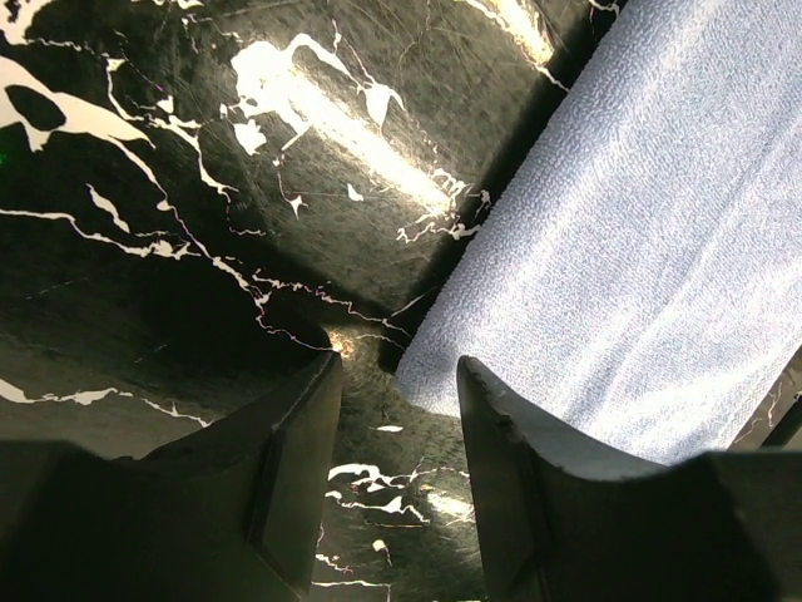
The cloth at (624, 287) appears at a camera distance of 18 cm.
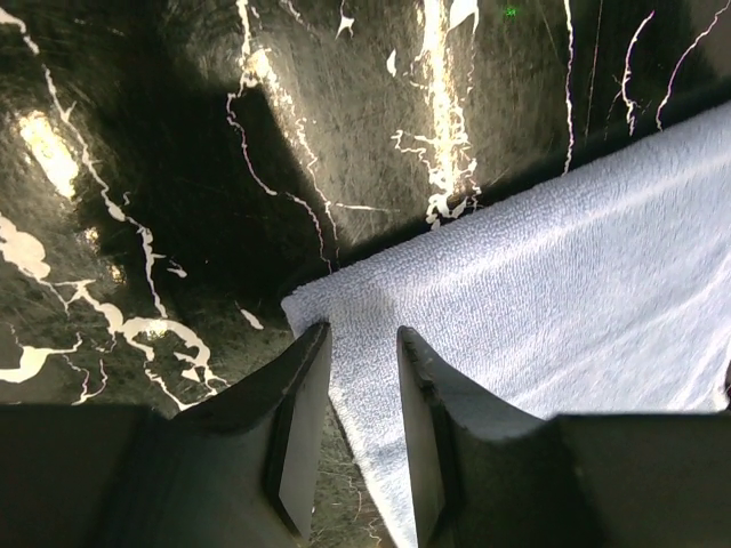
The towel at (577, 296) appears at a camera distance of 19 cm.
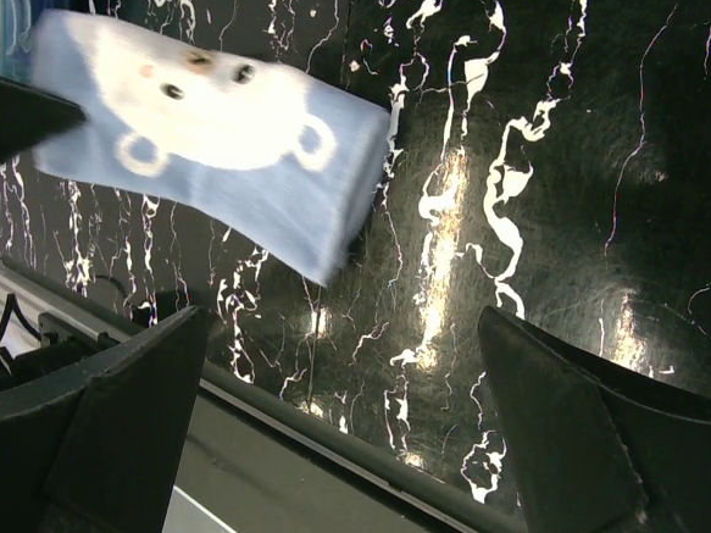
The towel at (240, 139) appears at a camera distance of 31 cm.
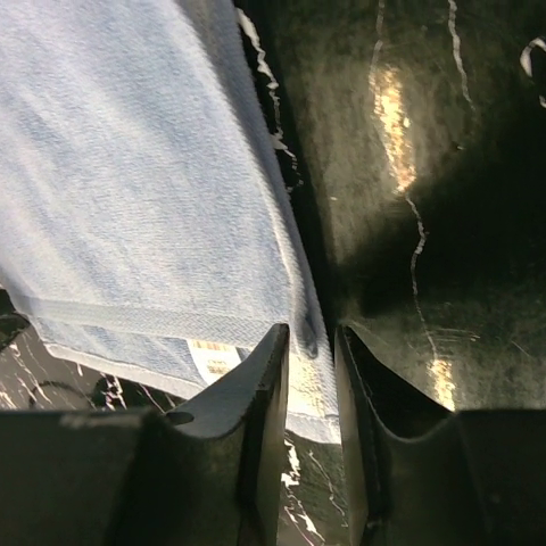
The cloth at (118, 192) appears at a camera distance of 17 cm.
